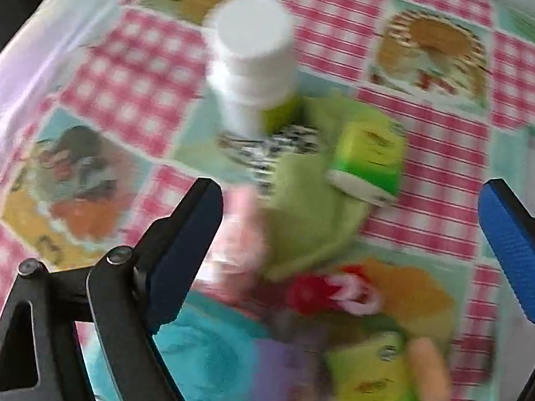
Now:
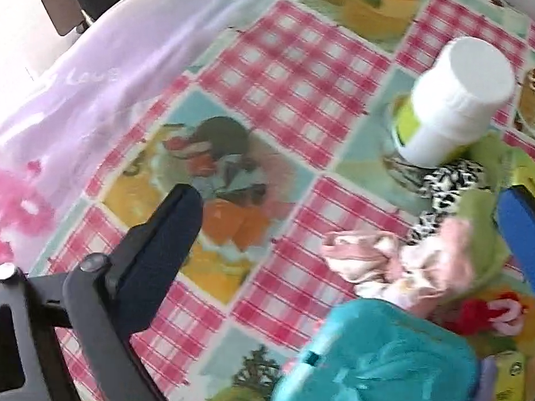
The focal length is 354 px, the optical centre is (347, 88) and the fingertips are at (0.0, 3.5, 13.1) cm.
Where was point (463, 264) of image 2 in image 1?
[249, 234]
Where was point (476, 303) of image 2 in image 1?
[313, 279]
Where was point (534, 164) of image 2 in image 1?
[392, 117]
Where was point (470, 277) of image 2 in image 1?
[264, 248]
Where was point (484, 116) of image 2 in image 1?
[267, 73]
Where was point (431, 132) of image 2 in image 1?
[232, 103]
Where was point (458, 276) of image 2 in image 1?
[243, 247]
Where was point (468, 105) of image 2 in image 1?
[240, 65]
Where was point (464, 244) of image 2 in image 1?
[250, 212]
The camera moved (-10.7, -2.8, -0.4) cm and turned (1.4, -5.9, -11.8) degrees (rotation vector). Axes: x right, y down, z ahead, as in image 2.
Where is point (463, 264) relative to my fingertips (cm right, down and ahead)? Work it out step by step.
Match in image 1: (249, 234)
Lens distortion: too large to triangulate
Depth ≈ 16.4 cm
Right of the camera ≈ 6.1 cm
Down from the camera ≈ 9.4 cm
Offset = (right, down, depth) − fingertips = (6.1, 9.4, 16.4) − (0.0, 3.5, 13.1) = (6.1, 5.9, 3.3) cm
Would the fingertips close on that exact spot? no
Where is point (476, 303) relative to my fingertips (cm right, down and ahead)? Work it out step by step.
Match in image 1: (313, 279)
Lens distortion: too large to triangulate
Depth ≈ 18.6 cm
Right of the camera ≈ 8.3 cm
Down from the camera ≈ 13.8 cm
Offset = (right, down, depth) − fingertips = (8.3, 13.8, 18.6) − (0.0, 3.5, 13.1) = (8.3, 10.3, 5.5) cm
Would the fingertips close on that exact spot? no
